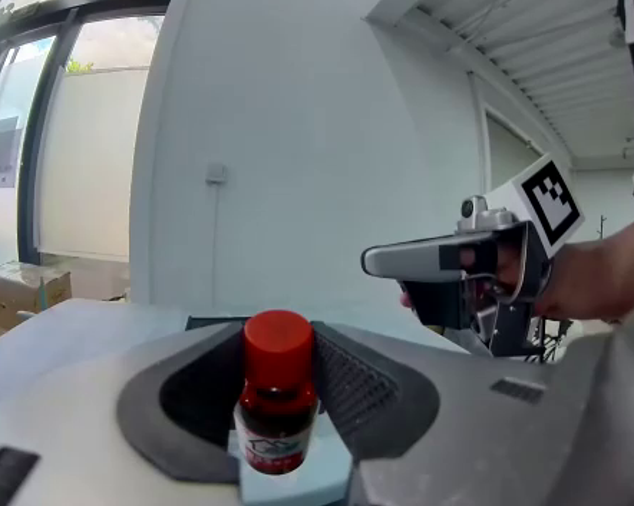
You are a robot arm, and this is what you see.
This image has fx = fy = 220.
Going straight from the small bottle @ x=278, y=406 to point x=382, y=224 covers 47 inches.
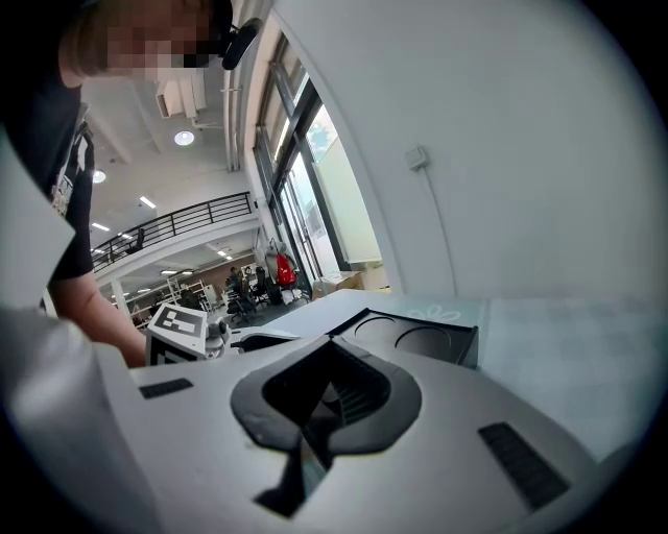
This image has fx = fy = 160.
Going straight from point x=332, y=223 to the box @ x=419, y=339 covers 68 inches.
